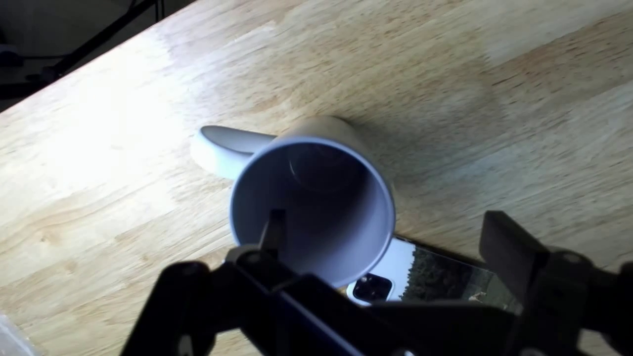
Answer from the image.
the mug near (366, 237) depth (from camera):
21.2 cm
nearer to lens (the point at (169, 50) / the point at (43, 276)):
the point at (169, 50)
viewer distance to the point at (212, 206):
32.5 cm
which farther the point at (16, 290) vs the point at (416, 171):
the point at (16, 290)
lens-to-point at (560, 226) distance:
31.0 cm
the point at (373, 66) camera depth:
27.8 cm
